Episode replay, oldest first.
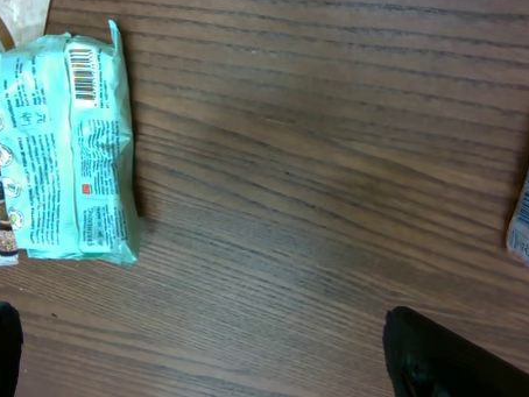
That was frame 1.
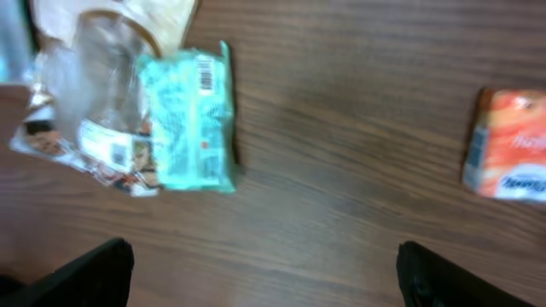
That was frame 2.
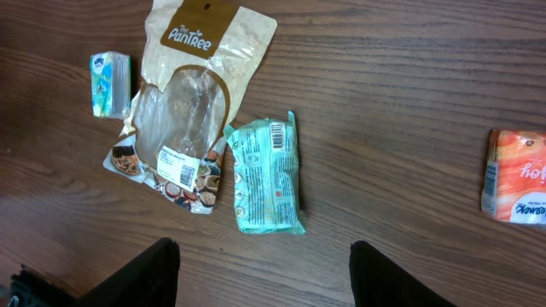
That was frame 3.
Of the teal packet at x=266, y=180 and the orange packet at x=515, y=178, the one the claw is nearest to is the teal packet.
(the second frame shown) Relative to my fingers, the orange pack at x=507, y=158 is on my right.
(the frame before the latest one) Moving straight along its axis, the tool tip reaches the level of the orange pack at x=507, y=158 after 4 inches.
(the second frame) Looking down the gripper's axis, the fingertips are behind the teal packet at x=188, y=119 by 6 inches.
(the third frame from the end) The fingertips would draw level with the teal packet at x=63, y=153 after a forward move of 5 inches.
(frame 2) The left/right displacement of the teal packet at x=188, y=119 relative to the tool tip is 3 inches left.
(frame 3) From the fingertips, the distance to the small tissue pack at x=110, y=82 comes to 12 inches.
